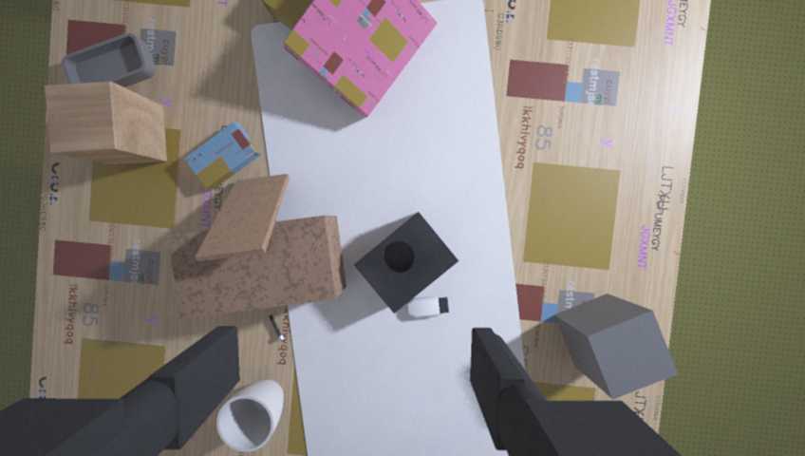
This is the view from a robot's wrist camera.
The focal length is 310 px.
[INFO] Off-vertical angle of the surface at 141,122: 0°
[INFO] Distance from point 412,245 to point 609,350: 17 centimetres
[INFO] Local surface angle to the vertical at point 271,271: 90°
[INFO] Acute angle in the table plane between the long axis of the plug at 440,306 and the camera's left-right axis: 6°
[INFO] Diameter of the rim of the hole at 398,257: 3 centimetres
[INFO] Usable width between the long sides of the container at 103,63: 3 centimetres
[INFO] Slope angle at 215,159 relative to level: 0°
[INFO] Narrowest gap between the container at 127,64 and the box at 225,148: 8 centimetres
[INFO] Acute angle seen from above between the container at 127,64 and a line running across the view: 19°
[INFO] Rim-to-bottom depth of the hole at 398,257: 2 centimetres
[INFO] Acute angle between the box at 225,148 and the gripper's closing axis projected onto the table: 36°
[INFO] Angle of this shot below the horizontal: 88°
